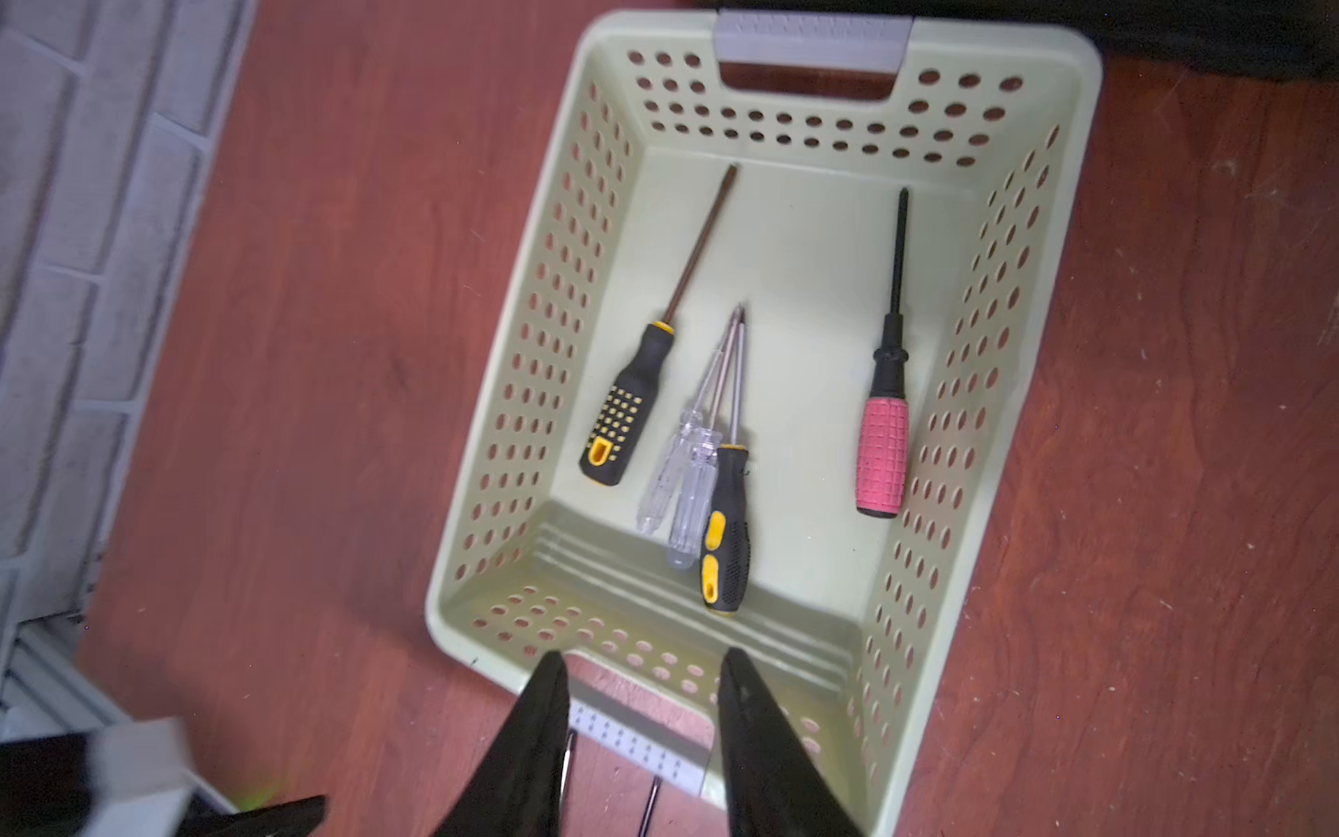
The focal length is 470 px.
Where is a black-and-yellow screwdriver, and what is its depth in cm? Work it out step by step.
Position in the image: (634, 390)
Edges: (595, 481), (726, 170)
Size in the image = sqrt((726 - 595)^2 + (481 - 170)^2) = 337 px
True size ≈ 18.8 cm
Distance = focal length * true size / size in the image = 470 * 18.8 / 337 = 26.2 cm
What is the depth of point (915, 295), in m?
0.248
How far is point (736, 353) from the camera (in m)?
0.272
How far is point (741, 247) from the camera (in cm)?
27.6
